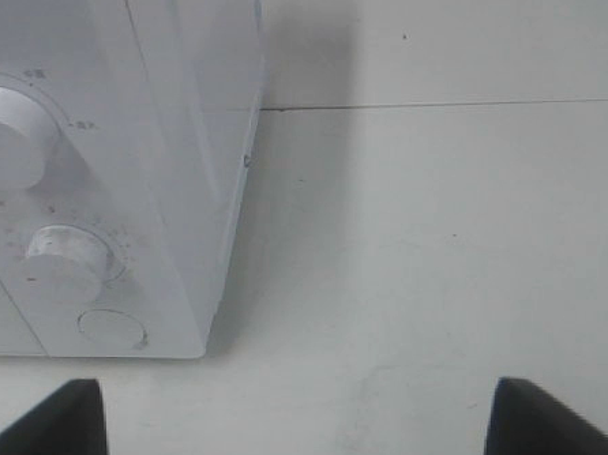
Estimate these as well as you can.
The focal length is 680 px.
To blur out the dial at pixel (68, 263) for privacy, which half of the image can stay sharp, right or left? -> Right.
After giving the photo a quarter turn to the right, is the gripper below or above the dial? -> Below.
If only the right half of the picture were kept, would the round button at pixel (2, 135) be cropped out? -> Yes.
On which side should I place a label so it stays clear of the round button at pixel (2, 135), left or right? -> Right.
